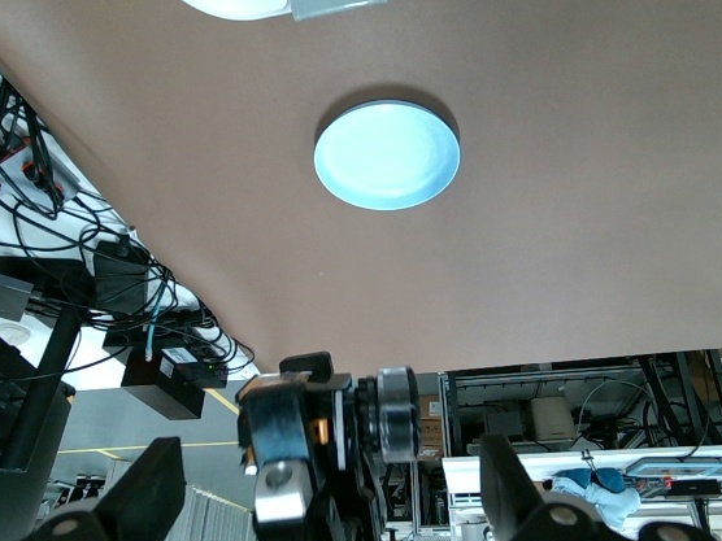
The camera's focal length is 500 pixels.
Tell me the distance from the viewpoint to the blue plate seen at x=386, y=156. I need it in centimeters. Reply in plain English. The estimated depth of the blue plate seen at x=386, y=156 from the camera is 66.1 cm.
The blue plate seen at x=386, y=156 from point x=162, y=322, distance? I need it in centimeters. Reply in plain English. A string stretched from the blue plate seen at x=386, y=156 to point x=162, y=322 would measure 61.9 cm.
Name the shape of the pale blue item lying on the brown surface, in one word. round
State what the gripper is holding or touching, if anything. nothing
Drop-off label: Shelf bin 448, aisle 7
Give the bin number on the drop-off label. bin 448
i need the depth for point x=311, y=532
I need it in centimeters. Reply in plain English. Point x=311, y=532 appears at a camera distance of 22.3 cm.
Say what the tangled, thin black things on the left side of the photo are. black cables
